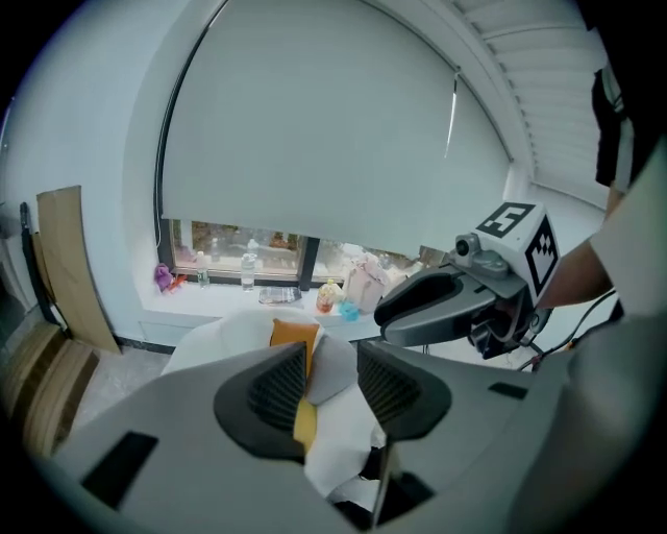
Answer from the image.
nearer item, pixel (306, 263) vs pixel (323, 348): pixel (323, 348)
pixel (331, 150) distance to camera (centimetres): 73.4
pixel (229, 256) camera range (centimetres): 103.5
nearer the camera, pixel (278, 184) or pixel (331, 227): pixel (278, 184)
